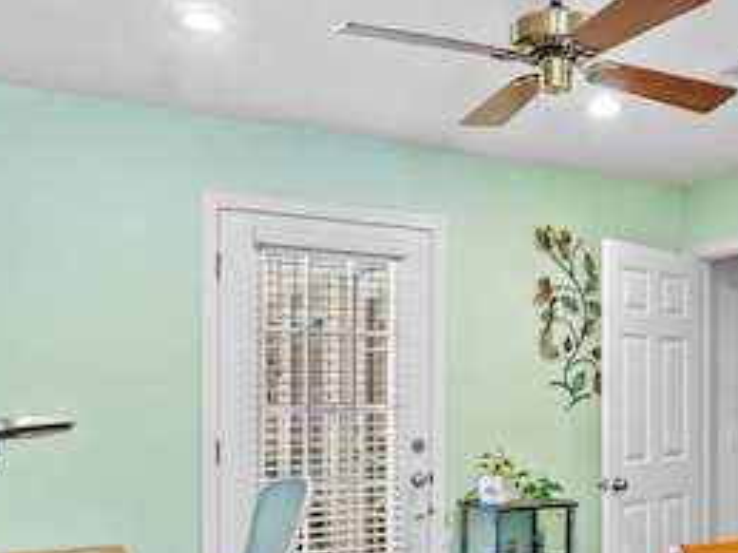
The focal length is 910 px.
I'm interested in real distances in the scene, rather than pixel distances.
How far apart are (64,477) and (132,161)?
1.18 metres

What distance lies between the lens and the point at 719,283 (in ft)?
14.7

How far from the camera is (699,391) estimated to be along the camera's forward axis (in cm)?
424

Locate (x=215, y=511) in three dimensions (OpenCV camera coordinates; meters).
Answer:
(-0.58, 0.92, 3.62)

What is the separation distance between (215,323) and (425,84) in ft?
4.08

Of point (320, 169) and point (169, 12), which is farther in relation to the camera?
point (320, 169)

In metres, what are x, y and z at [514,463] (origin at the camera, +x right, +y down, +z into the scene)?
(0.67, 0.86, 4.06)

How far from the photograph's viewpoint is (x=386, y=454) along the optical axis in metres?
3.89

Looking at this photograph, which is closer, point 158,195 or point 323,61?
point 323,61

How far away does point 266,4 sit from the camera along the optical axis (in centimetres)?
269

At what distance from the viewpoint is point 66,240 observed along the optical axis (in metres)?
3.58

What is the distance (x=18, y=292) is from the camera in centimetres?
351

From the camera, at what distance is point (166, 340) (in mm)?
3647

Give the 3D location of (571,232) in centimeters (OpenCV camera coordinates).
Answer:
(98, -21, 430)

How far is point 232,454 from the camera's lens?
3.68m

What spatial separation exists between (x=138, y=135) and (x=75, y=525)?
145 centimetres

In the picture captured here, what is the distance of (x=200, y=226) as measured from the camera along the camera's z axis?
3727mm

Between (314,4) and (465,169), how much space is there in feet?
5.25

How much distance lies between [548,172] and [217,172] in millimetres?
1500

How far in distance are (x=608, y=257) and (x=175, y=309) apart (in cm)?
180
